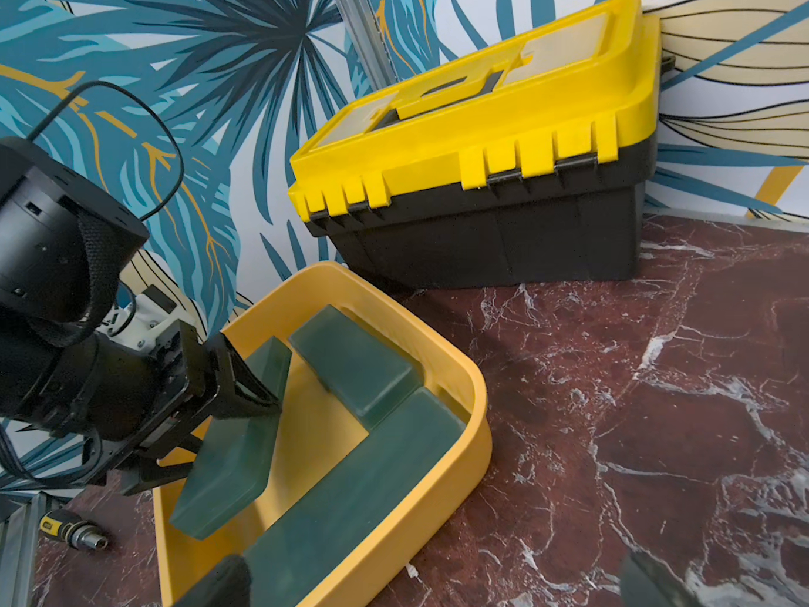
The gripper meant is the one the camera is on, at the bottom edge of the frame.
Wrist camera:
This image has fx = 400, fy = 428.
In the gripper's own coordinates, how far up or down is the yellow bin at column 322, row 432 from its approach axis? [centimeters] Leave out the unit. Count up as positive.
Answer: -16.3
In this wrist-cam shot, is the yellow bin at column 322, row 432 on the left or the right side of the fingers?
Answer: left
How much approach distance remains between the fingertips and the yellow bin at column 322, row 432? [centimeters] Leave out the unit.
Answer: 26.0
